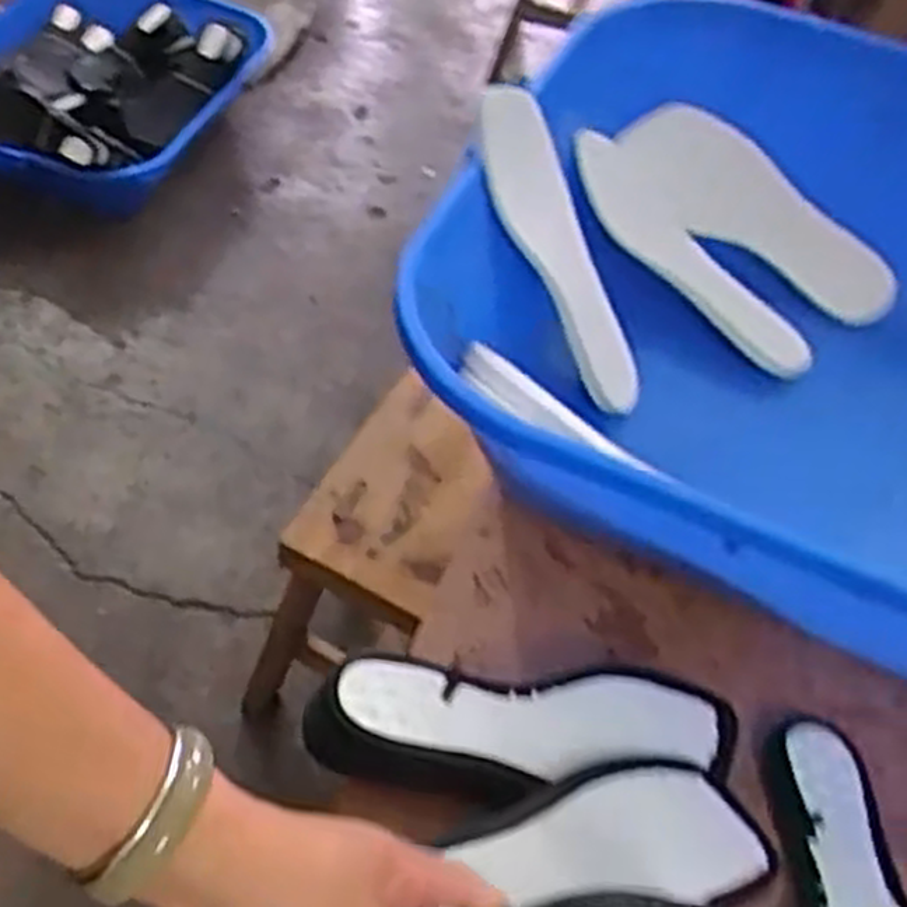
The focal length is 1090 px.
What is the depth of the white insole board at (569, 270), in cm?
75.4
